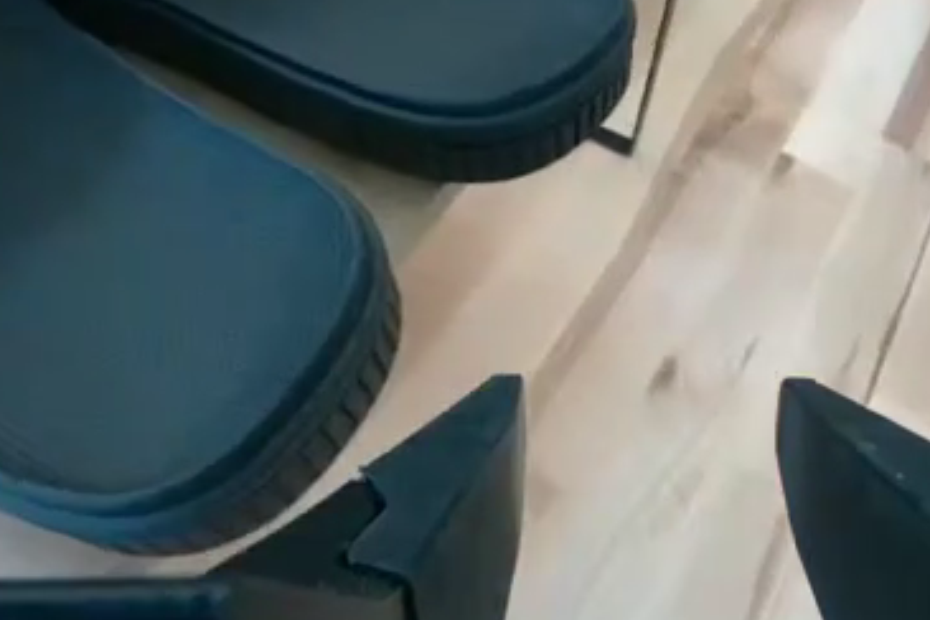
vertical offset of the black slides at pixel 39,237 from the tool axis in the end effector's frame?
Up by 0.2 inches.
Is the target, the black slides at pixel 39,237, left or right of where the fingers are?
Left.
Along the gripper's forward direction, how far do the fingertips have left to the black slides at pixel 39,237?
2.4 inches.
